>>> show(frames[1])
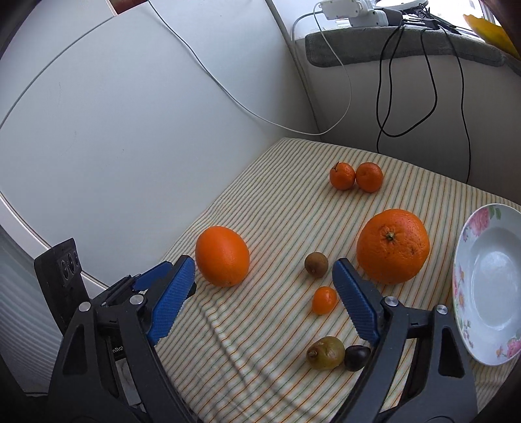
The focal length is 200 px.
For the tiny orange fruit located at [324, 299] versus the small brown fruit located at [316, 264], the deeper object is the small brown fruit.
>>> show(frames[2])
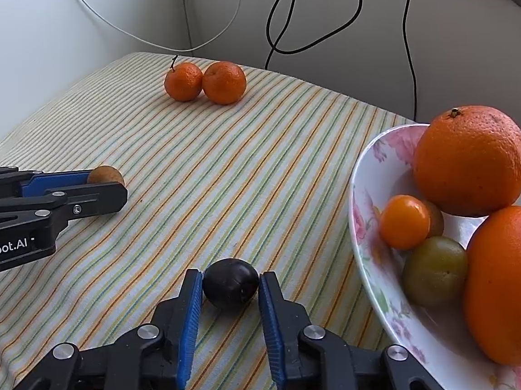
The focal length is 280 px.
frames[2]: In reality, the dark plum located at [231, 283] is 2.4 cm wide.
